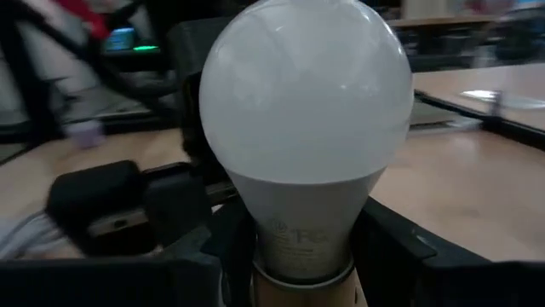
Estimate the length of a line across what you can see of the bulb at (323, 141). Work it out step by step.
Physical size ~ 4.5 cm
Edge pixels: (209, 141), (402, 141)
Apparent size = 402 - 209 = 193 px
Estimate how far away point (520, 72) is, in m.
0.652
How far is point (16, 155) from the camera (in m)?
0.387
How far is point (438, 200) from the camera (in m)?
0.227
